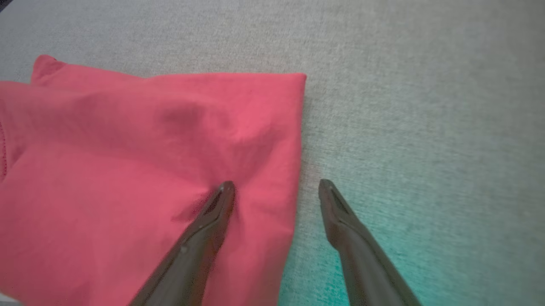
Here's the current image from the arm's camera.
| camera-to-surface at (156, 165) distance | 11 cm |
| farther target (the surface at (113, 183), the surface at (131, 42)) | the surface at (131, 42) |
| depth to the surface at (469, 110) | 10 cm |
| the surface at (156, 165) to the surface at (90, 140) dist | 4 cm |
| the surface at (374, 29) depth | 13 cm |
